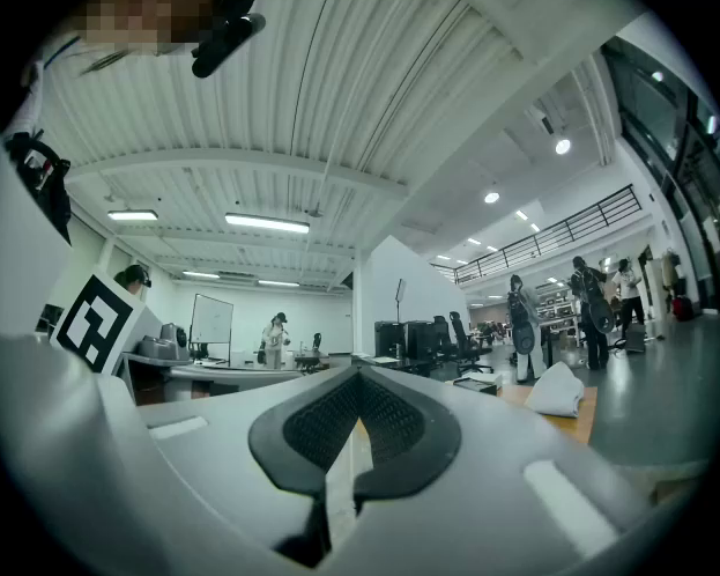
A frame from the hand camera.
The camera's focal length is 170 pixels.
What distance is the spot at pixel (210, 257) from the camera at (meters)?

Approximately 3.595 m.

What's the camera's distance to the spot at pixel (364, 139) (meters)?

Approximately 1.343 m.

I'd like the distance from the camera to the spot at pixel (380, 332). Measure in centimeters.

Approximately 308.8 cm.

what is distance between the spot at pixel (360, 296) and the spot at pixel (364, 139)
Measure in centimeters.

Approximately 227.8 cm.

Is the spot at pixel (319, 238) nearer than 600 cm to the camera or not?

Yes.

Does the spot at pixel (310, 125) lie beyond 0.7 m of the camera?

Yes.

